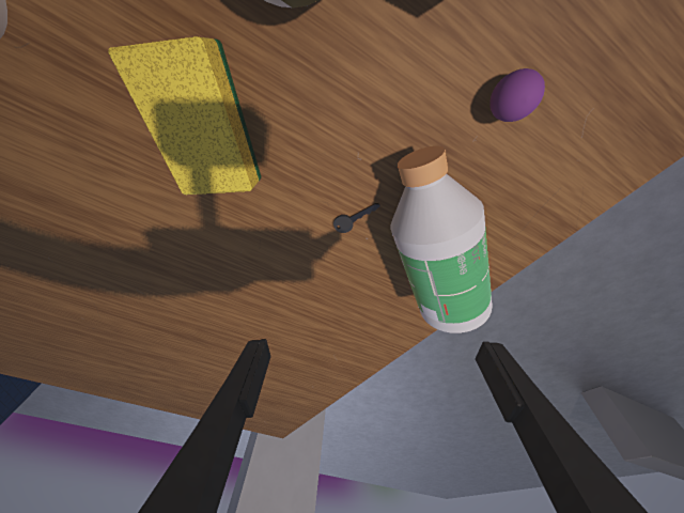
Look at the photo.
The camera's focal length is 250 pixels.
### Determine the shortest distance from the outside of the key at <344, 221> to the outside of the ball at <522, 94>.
about 10 centimeters

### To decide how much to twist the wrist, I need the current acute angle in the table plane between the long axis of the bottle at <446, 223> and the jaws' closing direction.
about 67 degrees

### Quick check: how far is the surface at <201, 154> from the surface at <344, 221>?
about 12 centimeters

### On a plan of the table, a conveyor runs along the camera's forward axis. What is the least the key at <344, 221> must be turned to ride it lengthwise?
about 61 degrees

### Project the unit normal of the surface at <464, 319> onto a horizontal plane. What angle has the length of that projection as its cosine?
about 85 degrees

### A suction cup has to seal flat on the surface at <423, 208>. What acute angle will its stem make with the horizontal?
about 51 degrees

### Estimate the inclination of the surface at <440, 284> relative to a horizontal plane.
about 16 degrees

